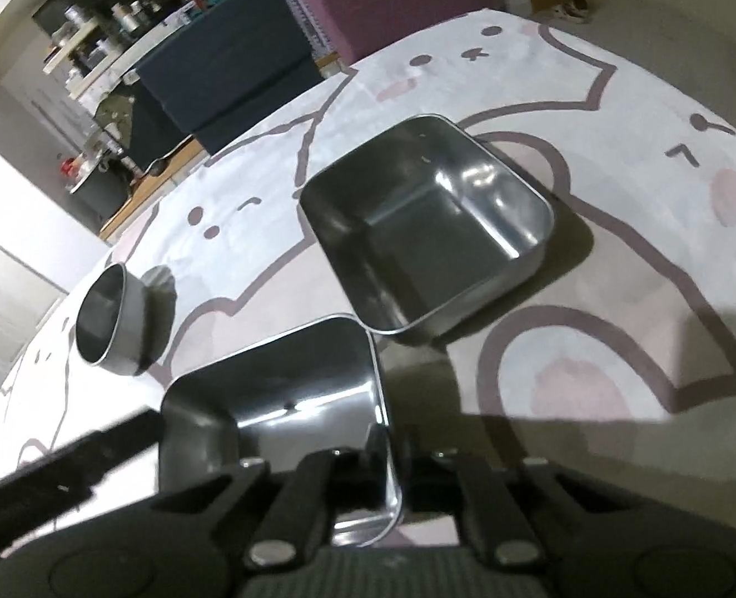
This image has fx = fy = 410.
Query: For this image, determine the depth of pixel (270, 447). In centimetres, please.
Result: Its depth is about 21 cm.
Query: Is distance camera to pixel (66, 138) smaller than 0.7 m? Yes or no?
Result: no
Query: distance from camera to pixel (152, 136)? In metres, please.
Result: That's 1.73 m.
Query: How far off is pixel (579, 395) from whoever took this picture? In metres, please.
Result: That's 0.17 m.
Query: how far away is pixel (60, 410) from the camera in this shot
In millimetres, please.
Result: 360 mm or so.
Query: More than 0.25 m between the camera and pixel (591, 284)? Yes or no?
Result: no
